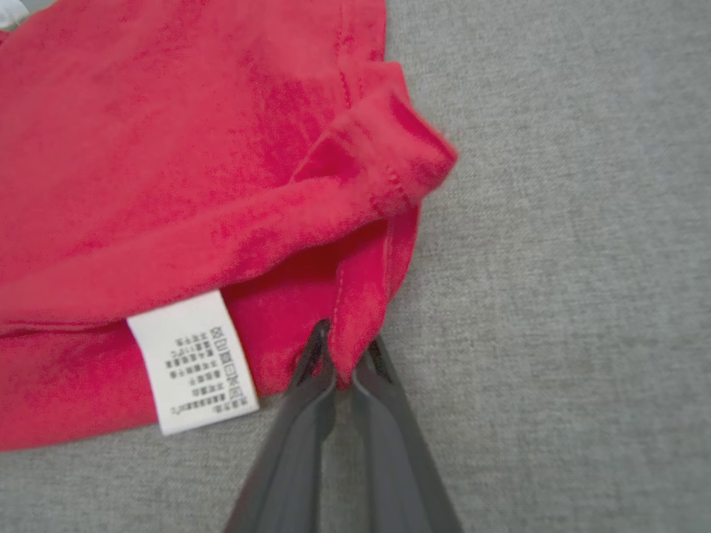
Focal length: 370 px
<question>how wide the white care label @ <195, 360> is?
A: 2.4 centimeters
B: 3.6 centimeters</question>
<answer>A: 2.4 centimeters</answer>
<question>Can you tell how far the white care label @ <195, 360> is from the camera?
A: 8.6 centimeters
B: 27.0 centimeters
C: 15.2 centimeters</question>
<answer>A: 8.6 centimeters</answer>
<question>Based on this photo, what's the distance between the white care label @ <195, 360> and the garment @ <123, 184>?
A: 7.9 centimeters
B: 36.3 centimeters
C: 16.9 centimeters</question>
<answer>A: 7.9 centimeters</answer>
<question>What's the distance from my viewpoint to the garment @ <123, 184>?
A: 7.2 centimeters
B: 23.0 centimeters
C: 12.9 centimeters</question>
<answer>C: 12.9 centimeters</answer>
